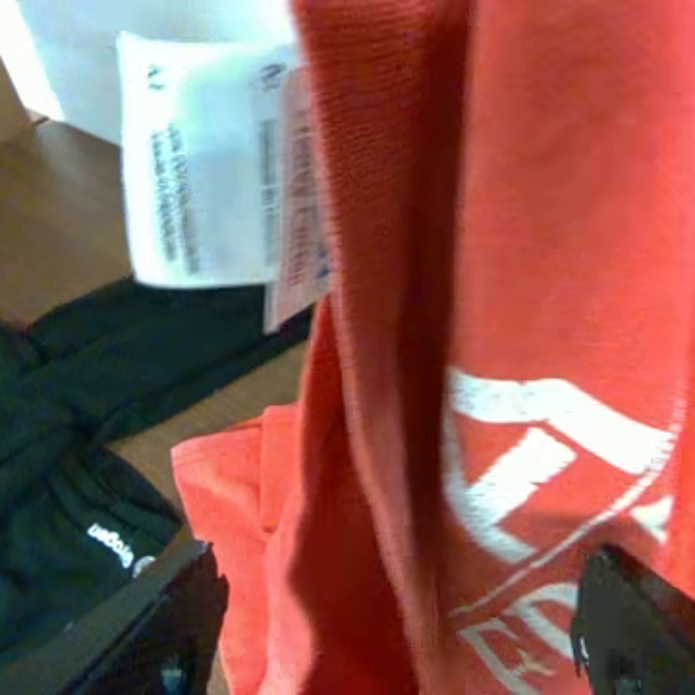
Where does the red cloth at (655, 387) sit laterally compared with the fingertips? Tell me briefly.
Answer:
Roughly 1.3 inches right for the red cloth.
